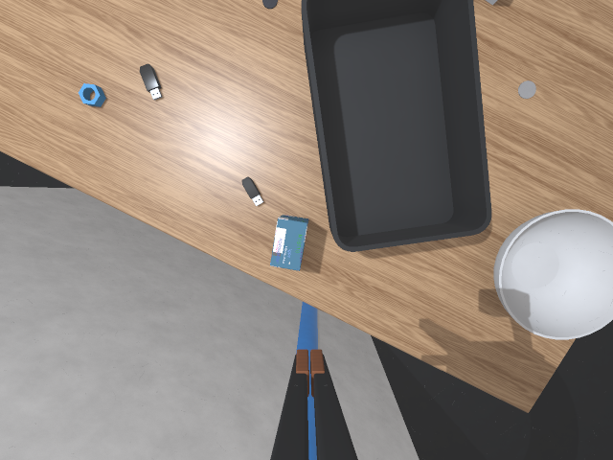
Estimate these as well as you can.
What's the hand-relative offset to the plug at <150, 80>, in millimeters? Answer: 206 mm left; 217 mm up; 327 mm forward
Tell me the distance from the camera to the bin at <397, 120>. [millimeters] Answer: 434 mm
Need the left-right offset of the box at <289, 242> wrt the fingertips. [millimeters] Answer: 19 mm left
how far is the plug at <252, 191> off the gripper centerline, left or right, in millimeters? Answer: 72 mm left
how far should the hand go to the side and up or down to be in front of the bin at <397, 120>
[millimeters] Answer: 125 mm right; 165 mm up
